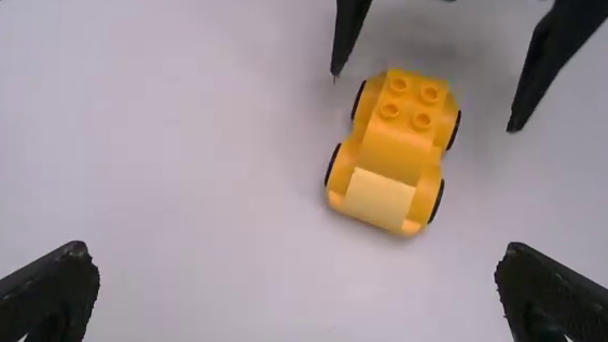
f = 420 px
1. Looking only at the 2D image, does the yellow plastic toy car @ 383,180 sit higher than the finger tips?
Yes.
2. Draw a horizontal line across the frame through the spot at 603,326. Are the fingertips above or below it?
The fingertips appear above the spot at 603,326 in the frame.
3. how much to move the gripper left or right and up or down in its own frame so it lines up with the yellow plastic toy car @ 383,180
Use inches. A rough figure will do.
It's 2 inches right and 2 inches down in the gripper's frame.
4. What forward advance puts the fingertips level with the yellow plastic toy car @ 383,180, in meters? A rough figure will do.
About 0.10 meters, forward only.
